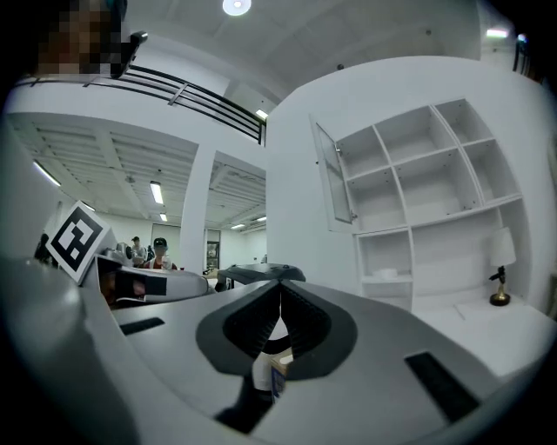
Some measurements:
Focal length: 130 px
**Question:** Compute the depth of pixel [275, 178] in camera coordinates. Use m. Tell me briefly.
**Answer:** 1.70 m or so.

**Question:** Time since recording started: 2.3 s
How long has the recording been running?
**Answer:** The recording has been running for 2.3 s.

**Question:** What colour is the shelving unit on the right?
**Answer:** The shelving unit is white.

**Question:** Less than 0.45 m between the lens and pixel [359, 149]?
**Answer:** No

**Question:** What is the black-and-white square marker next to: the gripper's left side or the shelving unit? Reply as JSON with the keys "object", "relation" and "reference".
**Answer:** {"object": "black-and-white square marker", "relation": "next to", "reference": "gripper's left side"}

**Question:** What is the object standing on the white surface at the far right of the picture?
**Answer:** A small table lamp

**Question:** I want to know how far pixel [207, 162] is from the camera. Use m. Tell me briefly.
**Answer:** I'd say 1.35 m.

